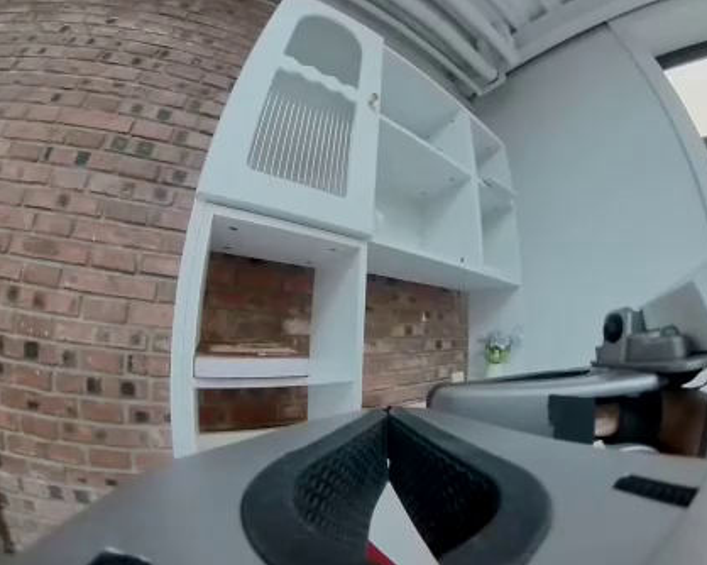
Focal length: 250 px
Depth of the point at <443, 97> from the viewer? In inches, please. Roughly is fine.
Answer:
30
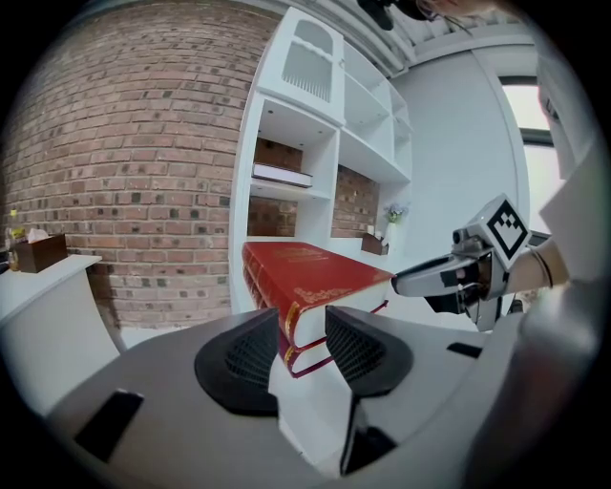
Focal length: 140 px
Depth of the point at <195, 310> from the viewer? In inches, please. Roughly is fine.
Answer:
21
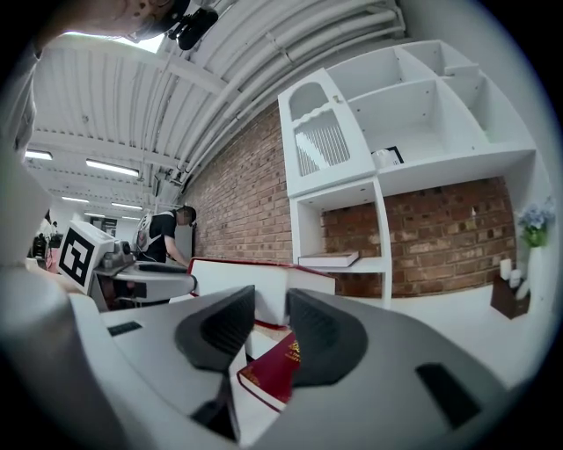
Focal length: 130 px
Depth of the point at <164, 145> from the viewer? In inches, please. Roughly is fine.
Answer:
69
